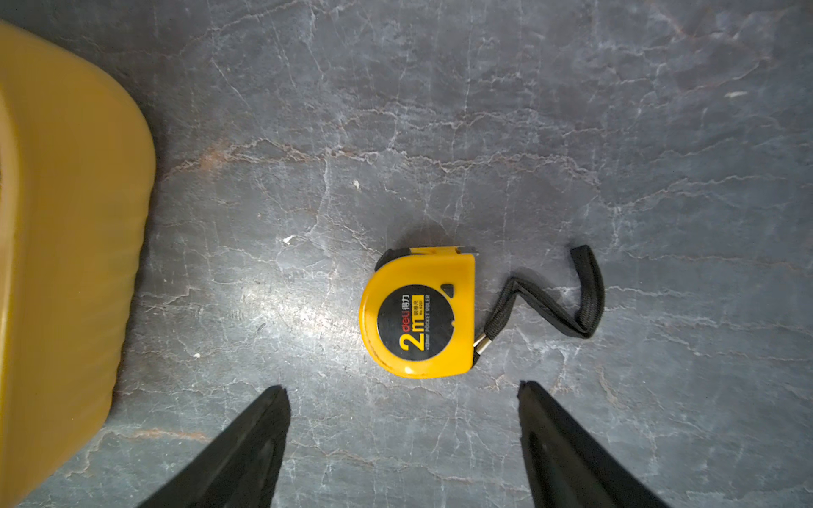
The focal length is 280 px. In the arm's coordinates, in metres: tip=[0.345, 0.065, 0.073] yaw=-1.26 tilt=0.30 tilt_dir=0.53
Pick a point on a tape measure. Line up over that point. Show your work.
Tape measure: at (416, 309)
Spot straight below the gripper: (408, 347)
Gap right in the image: about 0.004 m
Gap up in the image: about 0.019 m
Image right, in the arm's axes = (cos(yaw), sin(yaw)) = (cos(-1.26), sin(-1.26)) = (0.306, -0.952)
Image up, in the arm's axes = (-sin(yaw), cos(yaw)) = (0.952, 0.306)
Move = gap right * image right + gap up * image up = 0.004 * (0.306, -0.952) + 0.019 * (0.952, 0.306) = (0.019, 0.002) m
Goal = tip + move = (0.345, 0.065) + (0.019, 0.002) = (0.364, 0.067) m
Distance to move = sqrt(0.019^2 + 0.002^2) = 0.019 m
Lined up before moving (within 0.02 m)? 0.019 < 0.02, so yes
